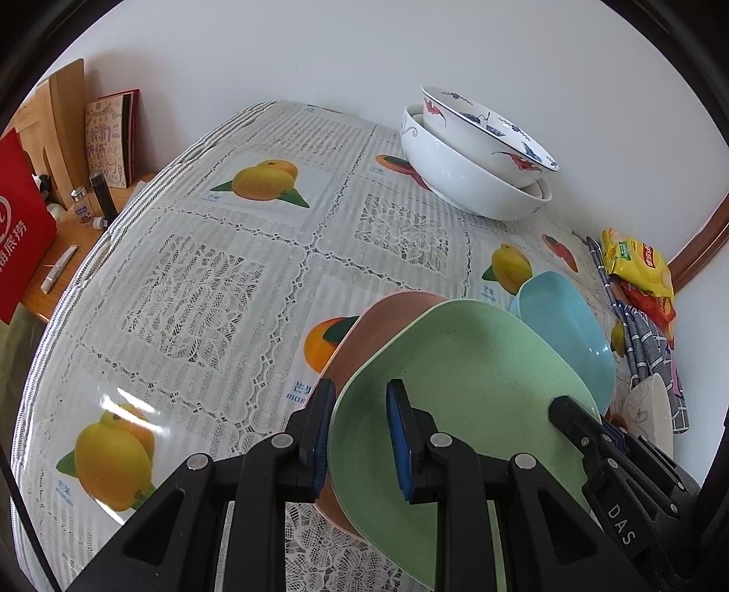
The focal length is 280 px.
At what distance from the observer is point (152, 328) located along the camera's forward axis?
131 mm

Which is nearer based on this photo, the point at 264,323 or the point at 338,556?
the point at 338,556

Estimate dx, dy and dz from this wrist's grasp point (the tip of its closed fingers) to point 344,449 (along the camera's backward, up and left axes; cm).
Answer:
(2.6, -1.9, 0.6)

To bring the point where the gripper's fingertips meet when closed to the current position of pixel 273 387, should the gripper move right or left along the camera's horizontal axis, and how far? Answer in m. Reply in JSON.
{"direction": "left", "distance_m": 0.046}

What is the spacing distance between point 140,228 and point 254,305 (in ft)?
0.40

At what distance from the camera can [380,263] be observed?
200mm

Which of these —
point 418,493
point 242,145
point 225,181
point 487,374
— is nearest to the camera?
point 418,493

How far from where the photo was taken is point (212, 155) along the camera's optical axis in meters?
0.22

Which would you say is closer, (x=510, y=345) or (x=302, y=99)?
(x=510, y=345)

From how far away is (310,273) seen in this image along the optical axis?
0.18 meters

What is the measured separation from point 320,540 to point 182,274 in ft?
0.57

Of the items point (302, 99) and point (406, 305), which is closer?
point (406, 305)

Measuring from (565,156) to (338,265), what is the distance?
17.22 inches

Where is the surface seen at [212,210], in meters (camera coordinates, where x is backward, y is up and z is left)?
(-0.183, 0.082, 0.114)

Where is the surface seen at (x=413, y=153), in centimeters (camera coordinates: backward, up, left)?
(-23.6, 16.0, -5.2)

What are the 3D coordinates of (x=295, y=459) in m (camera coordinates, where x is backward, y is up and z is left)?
(-0.075, -0.042, 0.019)

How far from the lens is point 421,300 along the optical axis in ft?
0.54

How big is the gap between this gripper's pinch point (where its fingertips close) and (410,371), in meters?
0.03

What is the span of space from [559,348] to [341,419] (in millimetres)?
226

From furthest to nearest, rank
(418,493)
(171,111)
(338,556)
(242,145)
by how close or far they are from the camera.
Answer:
1. (171,111)
2. (242,145)
3. (338,556)
4. (418,493)

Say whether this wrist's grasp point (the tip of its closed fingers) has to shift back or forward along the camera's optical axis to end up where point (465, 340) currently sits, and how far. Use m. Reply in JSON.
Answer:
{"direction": "forward", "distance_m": 0.020}

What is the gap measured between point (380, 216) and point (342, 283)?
8.3 centimetres

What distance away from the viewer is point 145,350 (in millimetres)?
124

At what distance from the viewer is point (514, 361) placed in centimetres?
14.9

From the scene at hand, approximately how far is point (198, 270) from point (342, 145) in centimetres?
22.4

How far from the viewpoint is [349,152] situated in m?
0.27

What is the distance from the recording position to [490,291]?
0.734 ft
